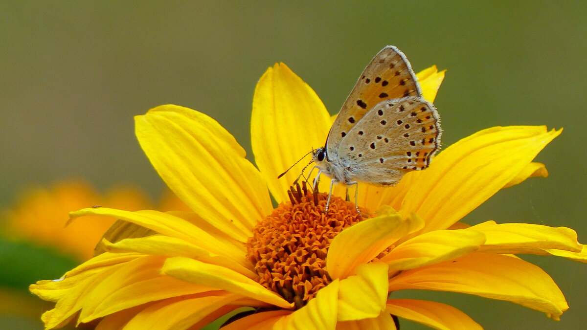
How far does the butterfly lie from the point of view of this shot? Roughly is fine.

~13cm

